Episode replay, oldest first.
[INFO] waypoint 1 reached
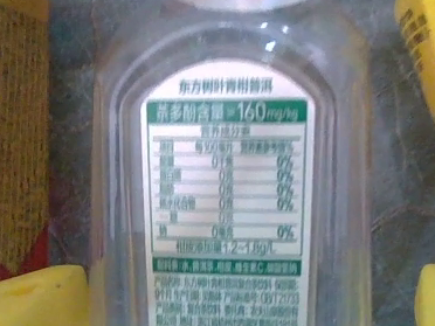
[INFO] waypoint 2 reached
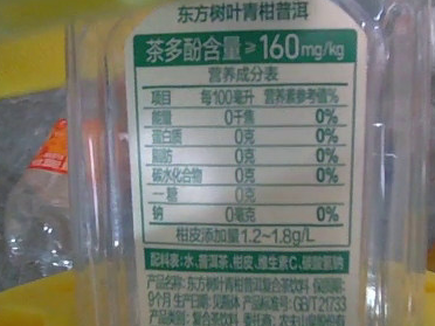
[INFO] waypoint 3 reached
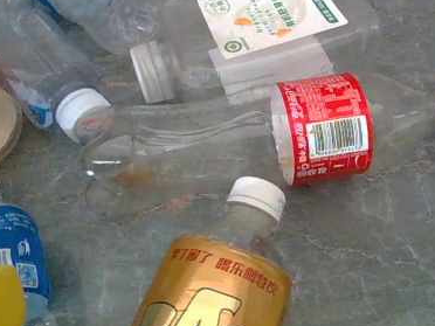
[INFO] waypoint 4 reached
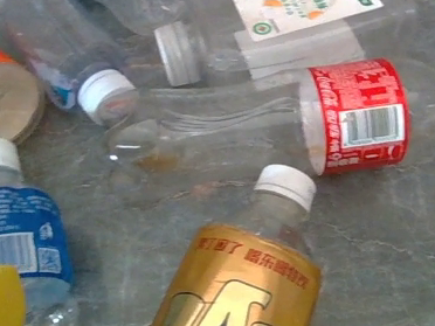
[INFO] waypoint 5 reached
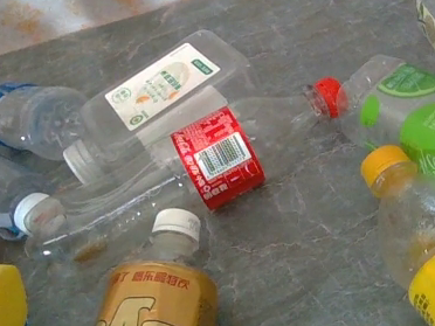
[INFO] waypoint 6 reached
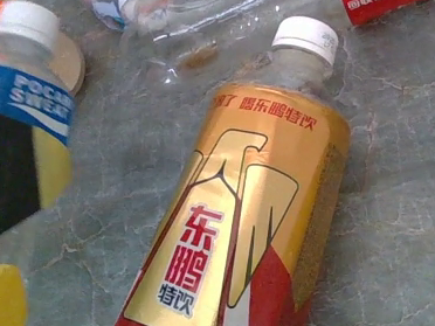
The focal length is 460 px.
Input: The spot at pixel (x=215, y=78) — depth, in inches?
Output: approximately 10.9 inches
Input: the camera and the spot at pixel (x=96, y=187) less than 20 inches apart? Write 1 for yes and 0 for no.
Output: 1
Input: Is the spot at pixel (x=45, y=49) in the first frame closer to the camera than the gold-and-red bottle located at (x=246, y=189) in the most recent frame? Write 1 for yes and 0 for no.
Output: 1
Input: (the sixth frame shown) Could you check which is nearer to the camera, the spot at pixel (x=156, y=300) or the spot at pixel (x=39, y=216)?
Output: the spot at pixel (x=156, y=300)
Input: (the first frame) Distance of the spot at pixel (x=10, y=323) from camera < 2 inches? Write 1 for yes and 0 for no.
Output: 0
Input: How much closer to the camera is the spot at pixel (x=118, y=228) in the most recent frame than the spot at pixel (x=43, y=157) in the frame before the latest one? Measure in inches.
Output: 5.3 inches
